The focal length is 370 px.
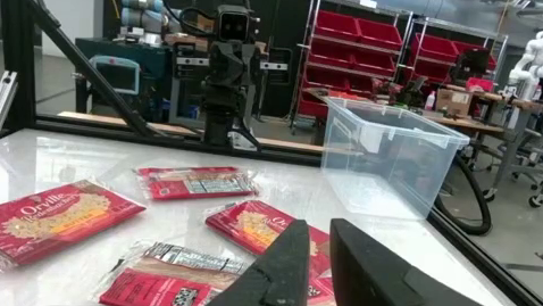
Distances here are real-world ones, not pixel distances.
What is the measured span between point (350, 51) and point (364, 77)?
310 mm

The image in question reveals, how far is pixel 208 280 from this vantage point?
1.099 ft

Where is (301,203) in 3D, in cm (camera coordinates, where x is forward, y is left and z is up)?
(58.2, -4.8, -8.0)

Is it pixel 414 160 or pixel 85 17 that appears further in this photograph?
pixel 85 17

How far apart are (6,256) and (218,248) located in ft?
0.651

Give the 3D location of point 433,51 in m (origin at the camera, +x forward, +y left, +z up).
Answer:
(4.444, -1.964, 1.221)

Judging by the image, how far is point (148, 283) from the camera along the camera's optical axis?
1.049ft

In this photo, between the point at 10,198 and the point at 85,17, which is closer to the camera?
the point at 10,198

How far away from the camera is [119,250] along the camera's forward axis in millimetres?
380

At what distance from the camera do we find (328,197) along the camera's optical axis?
2.043ft

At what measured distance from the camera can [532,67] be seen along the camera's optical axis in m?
3.038

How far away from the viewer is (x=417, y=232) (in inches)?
21.52

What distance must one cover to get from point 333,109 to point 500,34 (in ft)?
17.806

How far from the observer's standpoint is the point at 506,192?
3768mm

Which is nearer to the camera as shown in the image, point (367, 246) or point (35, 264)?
point (367, 246)

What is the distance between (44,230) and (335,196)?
43.0 cm

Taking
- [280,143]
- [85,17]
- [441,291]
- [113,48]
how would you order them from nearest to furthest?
[441,291]
[280,143]
[113,48]
[85,17]

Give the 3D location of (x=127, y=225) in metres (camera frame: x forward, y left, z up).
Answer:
(0.429, 0.168, -0.085)

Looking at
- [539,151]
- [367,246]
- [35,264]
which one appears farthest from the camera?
[539,151]

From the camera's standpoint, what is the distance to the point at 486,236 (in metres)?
2.650

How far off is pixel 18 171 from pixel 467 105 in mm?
3754

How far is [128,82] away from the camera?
8.349 ft

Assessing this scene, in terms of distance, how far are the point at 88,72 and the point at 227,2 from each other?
0.277 m
